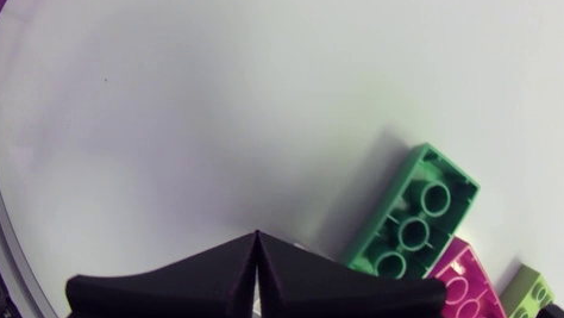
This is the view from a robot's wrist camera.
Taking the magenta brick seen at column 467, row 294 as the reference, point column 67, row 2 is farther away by 7.5 centimetres.
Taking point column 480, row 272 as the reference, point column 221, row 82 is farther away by 4.5 centimetres.
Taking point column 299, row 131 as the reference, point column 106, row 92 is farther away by 2.2 centimetres.
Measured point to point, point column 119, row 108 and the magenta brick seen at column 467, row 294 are 21.1 centimetres apart.
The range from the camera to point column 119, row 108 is 14.3 centimetres.
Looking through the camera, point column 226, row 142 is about 13.0 centimetres away.
